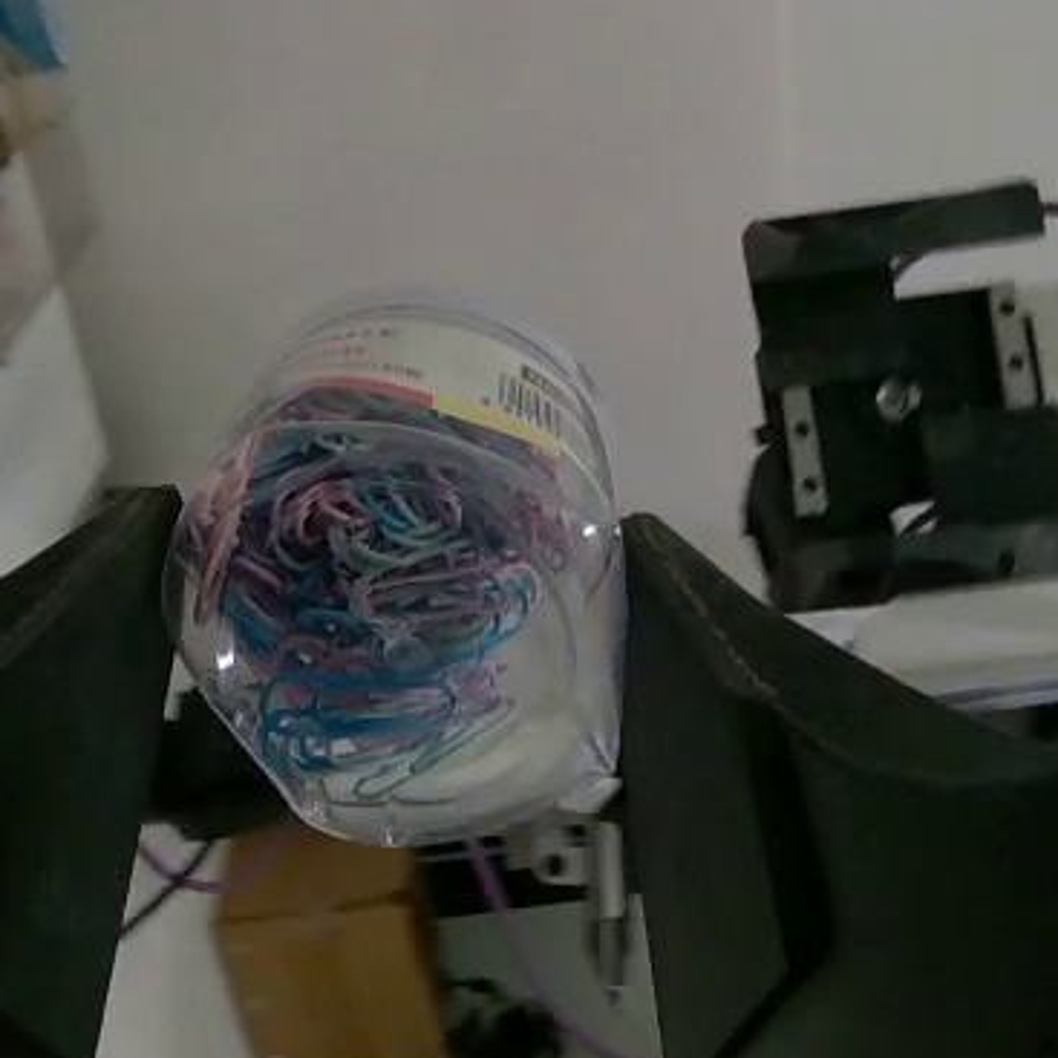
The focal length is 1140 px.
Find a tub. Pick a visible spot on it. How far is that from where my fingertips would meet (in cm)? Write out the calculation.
Where the fingertips would meet: at (392, 523), depth ≈ 14.9 cm
Tub: at (396, 618), depth ≈ 12.9 cm
Forward = object depth - fingertip depth = 12.9 - 14.9 = -2.0 cm
Right of the fingertips ≈ 0.1 cm
Down from the fingertips ≈ 0.9 cm
Total distance = √(forward² + right² + down²) = √((-2.0)² + 0.1² + 0.9²) = 2.2 cm
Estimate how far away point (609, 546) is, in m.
0.13
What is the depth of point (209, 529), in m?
0.13
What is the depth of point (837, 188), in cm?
84.1
